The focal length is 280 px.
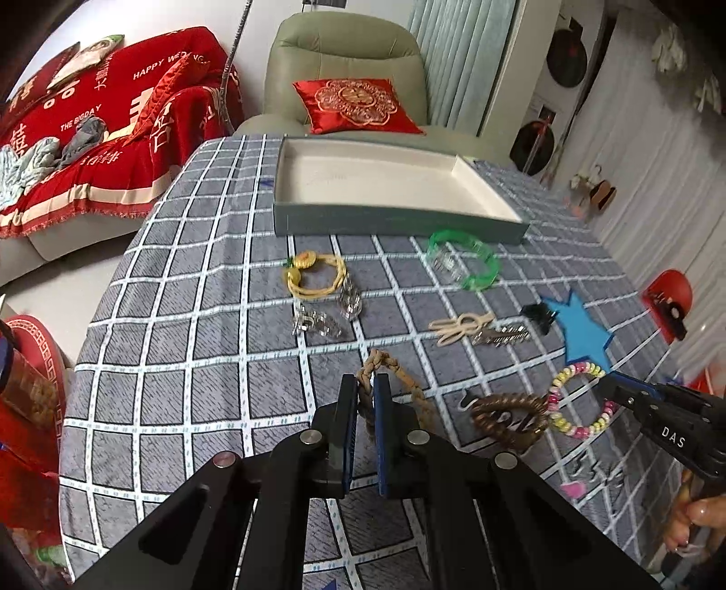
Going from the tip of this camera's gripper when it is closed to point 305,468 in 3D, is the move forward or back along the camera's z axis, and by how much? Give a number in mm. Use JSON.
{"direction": "back", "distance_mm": 62}

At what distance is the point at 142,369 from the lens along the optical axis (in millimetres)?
142

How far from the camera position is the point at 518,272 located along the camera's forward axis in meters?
0.277

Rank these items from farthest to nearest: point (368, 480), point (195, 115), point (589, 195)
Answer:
point (589, 195), point (195, 115), point (368, 480)

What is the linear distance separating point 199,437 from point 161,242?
192 millimetres

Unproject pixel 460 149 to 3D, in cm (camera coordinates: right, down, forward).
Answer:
(33.5, -56.9, 83.7)

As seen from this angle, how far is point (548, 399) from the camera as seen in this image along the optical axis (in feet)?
0.558

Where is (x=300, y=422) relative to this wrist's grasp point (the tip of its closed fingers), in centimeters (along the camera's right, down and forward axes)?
(-3.7, 2.8, 1.5)

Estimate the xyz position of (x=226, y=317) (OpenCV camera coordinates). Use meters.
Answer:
(-0.099, 0.005, 0.180)

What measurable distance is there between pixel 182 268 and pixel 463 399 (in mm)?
243

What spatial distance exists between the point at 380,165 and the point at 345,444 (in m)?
0.402

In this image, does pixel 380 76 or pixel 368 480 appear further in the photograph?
pixel 380 76

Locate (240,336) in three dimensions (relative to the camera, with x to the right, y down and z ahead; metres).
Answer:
(-0.084, 0.017, 0.173)

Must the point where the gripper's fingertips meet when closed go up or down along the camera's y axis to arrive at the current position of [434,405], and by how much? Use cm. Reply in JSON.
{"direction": "down", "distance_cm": 2.5}

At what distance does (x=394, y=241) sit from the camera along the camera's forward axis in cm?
26.6

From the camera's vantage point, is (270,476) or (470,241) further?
(470,241)

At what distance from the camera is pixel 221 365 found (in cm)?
15.7

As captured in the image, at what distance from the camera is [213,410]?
138 millimetres

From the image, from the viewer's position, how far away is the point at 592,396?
18.6cm

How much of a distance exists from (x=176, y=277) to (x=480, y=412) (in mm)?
253

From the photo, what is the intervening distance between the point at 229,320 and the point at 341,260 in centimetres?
9.6

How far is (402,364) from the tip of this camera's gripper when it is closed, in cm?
5.6

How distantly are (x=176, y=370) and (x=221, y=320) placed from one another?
0.158 ft

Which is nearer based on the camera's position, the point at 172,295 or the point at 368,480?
the point at 368,480

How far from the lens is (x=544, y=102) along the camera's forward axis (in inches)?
48.18

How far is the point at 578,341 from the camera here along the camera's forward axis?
8.93 inches

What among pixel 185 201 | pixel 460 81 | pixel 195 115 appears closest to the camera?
pixel 185 201
